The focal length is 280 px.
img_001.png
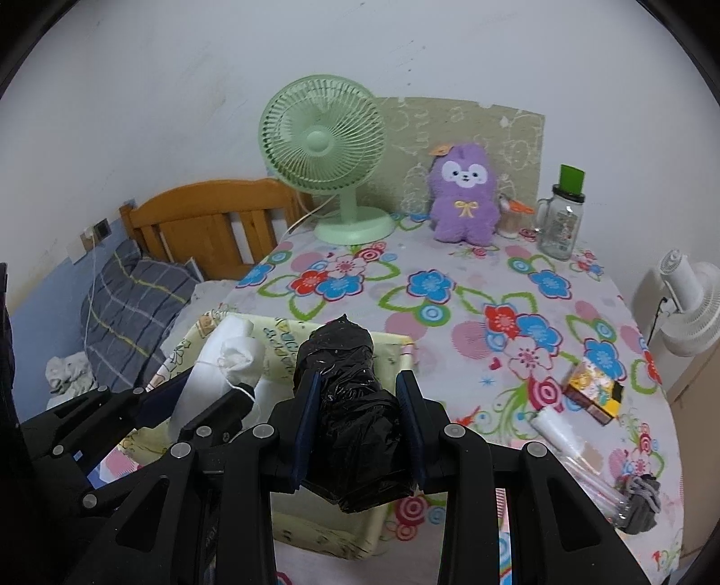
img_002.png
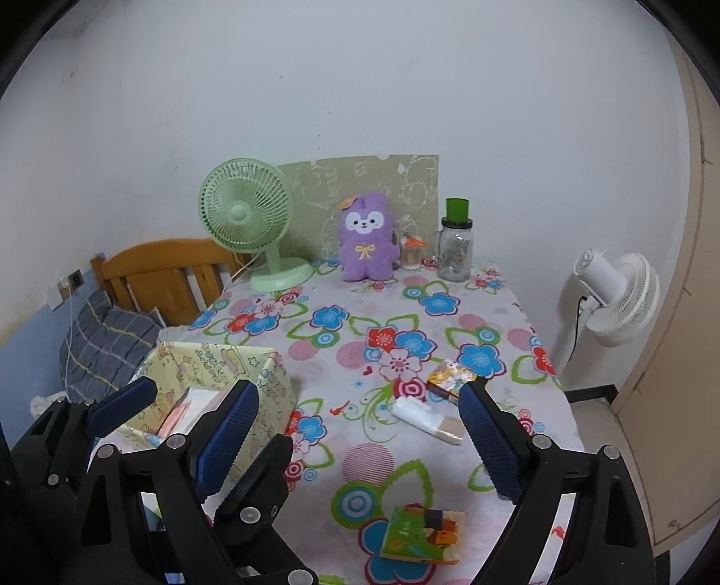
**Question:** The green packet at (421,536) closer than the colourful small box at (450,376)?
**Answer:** yes

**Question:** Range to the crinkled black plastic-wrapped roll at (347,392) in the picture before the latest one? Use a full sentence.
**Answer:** The camera is separated from the crinkled black plastic-wrapped roll at (347,392) in the picture before the latest one by 4.6 inches.

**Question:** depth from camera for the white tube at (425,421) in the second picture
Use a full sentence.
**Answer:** The distance between the camera and the white tube at (425,421) in the second picture comes out to 11.9 inches.

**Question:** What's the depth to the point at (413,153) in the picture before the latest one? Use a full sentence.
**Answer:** The point at (413,153) in the picture before the latest one is at a depth of 21.7 inches.

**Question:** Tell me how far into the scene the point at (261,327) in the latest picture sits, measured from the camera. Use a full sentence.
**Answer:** The scene depth at the point at (261,327) in the latest picture is 20.8 inches.

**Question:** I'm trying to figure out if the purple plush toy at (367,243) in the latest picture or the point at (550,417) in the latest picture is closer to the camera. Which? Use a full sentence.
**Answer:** Between the purple plush toy at (367,243) in the latest picture and the point at (550,417) in the latest picture, the lens is nearest to the point at (550,417) in the latest picture.

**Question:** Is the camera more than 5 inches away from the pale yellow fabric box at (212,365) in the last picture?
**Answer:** yes

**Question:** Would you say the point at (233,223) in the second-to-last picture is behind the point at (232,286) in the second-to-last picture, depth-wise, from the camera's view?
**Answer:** yes

